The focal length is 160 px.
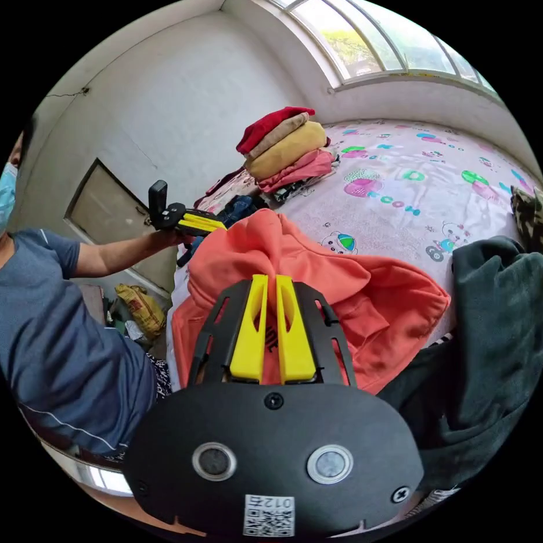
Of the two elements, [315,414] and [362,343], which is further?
[362,343]

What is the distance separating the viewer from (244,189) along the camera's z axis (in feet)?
3.926

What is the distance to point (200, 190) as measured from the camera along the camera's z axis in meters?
1.972

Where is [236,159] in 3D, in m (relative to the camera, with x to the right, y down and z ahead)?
(-0.486, -1.546, 1.915)

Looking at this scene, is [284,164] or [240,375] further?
[284,164]

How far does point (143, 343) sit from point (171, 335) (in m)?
2.815

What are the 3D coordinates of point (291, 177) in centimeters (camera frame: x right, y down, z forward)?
(9.8, -45.3, 70.9)

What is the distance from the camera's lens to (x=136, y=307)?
211.7cm

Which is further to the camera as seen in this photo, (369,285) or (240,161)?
(240,161)

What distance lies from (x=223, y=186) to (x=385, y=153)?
5.405 ft

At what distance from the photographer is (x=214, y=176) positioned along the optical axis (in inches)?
76.36

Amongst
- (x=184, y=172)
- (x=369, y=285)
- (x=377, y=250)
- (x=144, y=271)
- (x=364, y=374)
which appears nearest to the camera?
(x=364, y=374)

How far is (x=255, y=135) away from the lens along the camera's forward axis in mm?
621

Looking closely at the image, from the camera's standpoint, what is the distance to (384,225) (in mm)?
425

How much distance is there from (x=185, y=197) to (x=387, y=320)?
2475 millimetres

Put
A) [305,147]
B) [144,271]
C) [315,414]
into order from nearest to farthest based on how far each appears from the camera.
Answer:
[315,414], [305,147], [144,271]

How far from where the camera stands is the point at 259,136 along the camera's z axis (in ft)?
2.045

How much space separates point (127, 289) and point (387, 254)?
3.209m

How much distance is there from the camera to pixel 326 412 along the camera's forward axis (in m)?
0.040

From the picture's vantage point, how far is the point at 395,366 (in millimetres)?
204

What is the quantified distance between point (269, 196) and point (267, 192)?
0.129 meters

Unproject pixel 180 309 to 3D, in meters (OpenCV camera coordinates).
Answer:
(-0.394, 0.164, 0.627)

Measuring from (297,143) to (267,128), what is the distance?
0.162m
